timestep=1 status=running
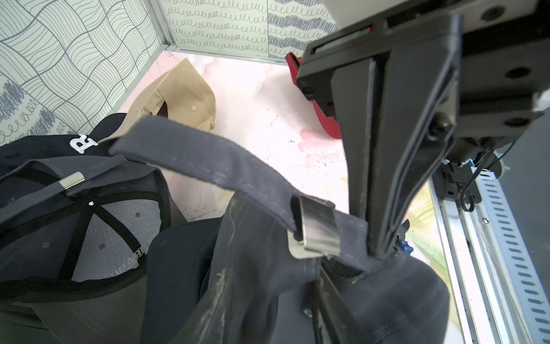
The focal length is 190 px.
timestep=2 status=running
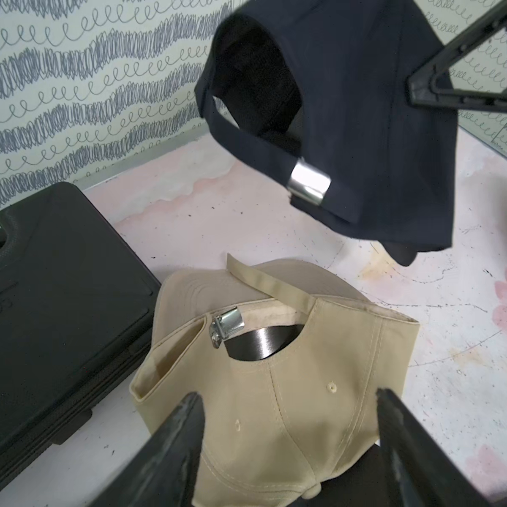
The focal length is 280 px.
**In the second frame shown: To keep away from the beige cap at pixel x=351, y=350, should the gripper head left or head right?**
Left

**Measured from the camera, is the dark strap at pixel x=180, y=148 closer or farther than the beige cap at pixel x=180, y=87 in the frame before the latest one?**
Closer

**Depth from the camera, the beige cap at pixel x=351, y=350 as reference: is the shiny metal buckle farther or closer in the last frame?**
Closer

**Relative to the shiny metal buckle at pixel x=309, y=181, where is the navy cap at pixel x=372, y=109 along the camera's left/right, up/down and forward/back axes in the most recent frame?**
1.6 inches to the right, 1.8 inches up, 0.8 inches forward

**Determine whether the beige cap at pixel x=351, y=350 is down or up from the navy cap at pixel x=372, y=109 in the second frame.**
Down

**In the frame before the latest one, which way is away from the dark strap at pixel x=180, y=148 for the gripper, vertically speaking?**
Down

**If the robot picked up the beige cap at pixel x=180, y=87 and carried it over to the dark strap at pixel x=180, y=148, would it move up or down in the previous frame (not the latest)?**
Down

